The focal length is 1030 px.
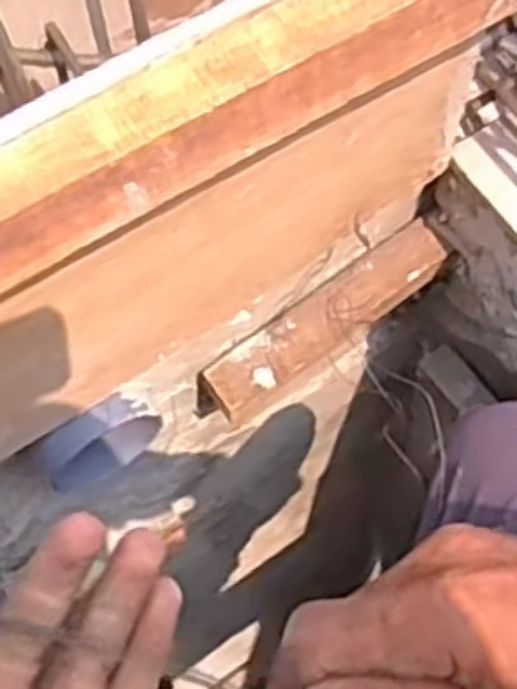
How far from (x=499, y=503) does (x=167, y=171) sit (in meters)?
0.295

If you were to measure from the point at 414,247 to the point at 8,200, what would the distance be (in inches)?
18.38

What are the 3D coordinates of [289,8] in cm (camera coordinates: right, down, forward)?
(1.4, -15.7, 47.8)

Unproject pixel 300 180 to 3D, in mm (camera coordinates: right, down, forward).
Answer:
(27, -104, 652)

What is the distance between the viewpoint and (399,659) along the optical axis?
30.0 centimetres

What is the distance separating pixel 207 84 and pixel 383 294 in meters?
0.417

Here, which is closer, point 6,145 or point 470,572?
point 470,572

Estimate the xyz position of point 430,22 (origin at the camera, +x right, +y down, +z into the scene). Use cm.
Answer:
(8.5, -15.9, 50.1)

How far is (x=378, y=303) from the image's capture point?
858 mm

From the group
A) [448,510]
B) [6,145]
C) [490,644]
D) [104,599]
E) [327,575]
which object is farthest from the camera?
[327,575]

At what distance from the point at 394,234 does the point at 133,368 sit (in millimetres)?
259

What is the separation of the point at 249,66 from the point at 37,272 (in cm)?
14.2

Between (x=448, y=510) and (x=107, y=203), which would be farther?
(x=448, y=510)

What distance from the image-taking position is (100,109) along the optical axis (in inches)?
18.28

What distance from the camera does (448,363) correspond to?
1.099 metres

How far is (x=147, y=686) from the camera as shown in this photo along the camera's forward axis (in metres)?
0.343

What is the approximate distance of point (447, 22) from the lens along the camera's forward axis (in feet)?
1.667

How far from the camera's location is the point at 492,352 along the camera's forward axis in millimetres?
1033

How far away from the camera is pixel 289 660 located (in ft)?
1.026

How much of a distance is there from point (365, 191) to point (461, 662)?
47.4 centimetres

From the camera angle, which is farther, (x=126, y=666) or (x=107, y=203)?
(x=107, y=203)

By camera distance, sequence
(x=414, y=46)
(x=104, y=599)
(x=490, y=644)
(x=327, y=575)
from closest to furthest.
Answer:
1. (x=490, y=644)
2. (x=104, y=599)
3. (x=414, y=46)
4. (x=327, y=575)

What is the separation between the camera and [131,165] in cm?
46.6
